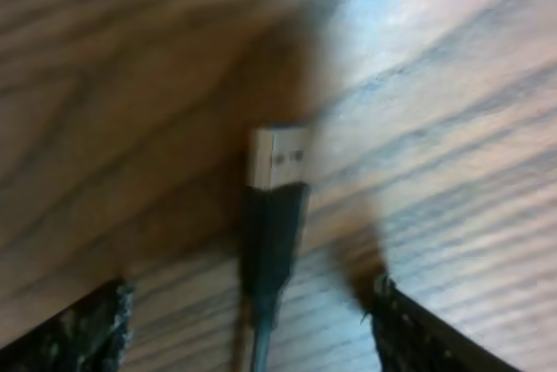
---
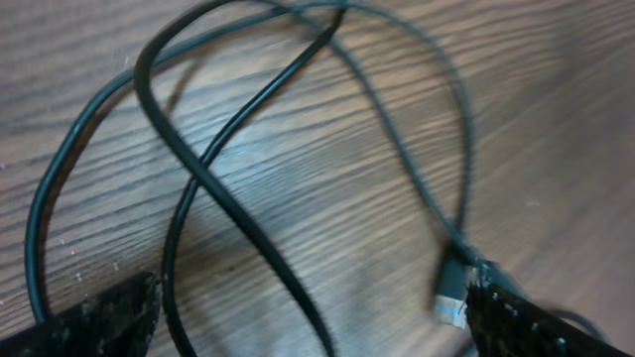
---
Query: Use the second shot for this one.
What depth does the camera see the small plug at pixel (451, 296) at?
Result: ~168 millimetres
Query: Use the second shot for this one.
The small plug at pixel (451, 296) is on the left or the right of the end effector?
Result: right
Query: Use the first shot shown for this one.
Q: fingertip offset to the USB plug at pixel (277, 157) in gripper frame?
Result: right 6 millimetres, up 40 millimetres, forward 4 millimetres
